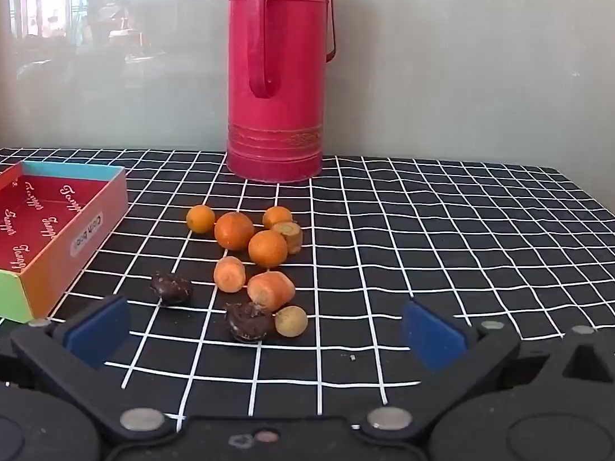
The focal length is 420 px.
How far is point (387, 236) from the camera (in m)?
0.466
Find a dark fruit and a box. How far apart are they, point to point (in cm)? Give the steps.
Dark fruit: pixel (172, 289), depth ≈ 33.9 cm
Box: pixel (7, 249), depth ≈ 40.3 cm
Gap across the image ≈ 21.3 cm
Depth gap = 40.3 - 33.9 = 6.4 cm
Total distance = sqrt(gap across the image^2 + depth gap^2) = sqrt(21.3^2 + 6.4^2) = 22.2 cm
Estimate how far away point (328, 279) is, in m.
0.389
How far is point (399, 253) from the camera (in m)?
0.431
